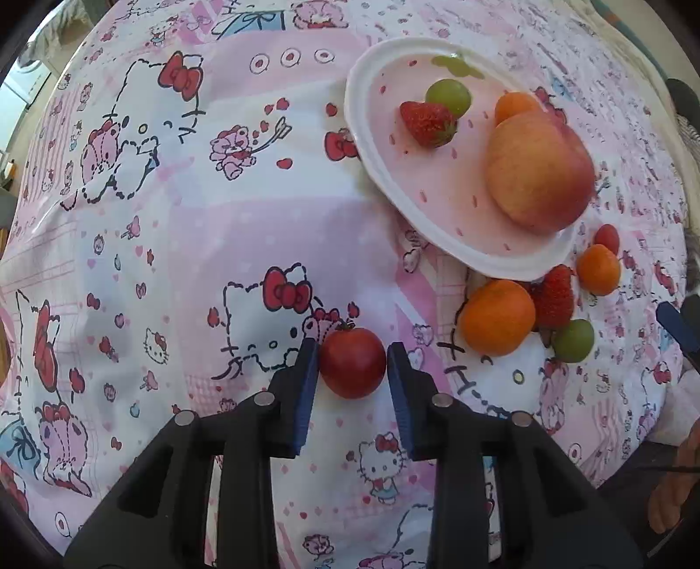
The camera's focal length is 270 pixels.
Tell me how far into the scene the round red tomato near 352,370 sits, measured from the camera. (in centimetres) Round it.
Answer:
11 centimetres
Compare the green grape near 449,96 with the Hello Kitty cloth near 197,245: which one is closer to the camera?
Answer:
the Hello Kitty cloth
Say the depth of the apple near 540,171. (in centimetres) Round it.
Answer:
11 centimetres
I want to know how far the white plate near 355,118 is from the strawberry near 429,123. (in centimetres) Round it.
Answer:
5 centimetres
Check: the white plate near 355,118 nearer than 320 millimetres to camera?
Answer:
yes
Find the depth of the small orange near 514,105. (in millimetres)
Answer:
141 millimetres
